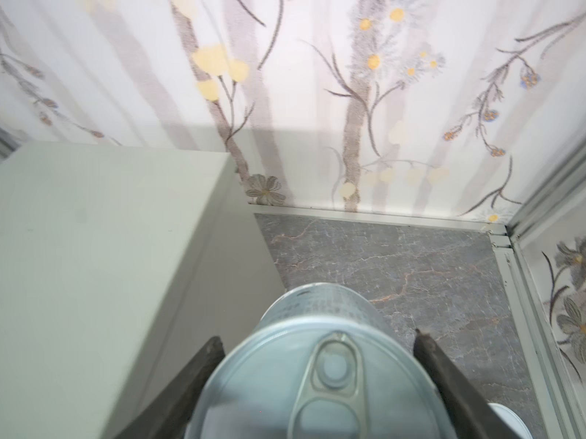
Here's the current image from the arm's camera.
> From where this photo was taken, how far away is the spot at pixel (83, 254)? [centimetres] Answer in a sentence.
The picture puts the spot at pixel (83, 254) at a depth of 18.7 cm.
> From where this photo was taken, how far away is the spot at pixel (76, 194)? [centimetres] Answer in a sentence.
The picture puts the spot at pixel (76, 194) at a depth of 22.0 cm.
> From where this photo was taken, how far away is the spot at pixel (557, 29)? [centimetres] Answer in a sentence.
The picture puts the spot at pixel (557, 29) at a depth of 27.3 cm.
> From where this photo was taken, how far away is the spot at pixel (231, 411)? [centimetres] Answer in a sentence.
The picture puts the spot at pixel (231, 411) at a depth of 7.6 cm.
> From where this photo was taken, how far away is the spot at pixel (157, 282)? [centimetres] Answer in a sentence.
The picture puts the spot at pixel (157, 282) at a depth of 16.6 cm.
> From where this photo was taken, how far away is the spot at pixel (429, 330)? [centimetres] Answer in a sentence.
The picture puts the spot at pixel (429, 330) at a depth of 43.8 cm.
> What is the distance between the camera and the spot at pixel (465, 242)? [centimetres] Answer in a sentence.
The distance between the lens and the spot at pixel (465, 242) is 51.4 cm.
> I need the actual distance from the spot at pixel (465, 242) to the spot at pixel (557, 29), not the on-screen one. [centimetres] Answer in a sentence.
The spot at pixel (557, 29) lies at a distance from the spot at pixel (465, 242) of about 36.8 cm.
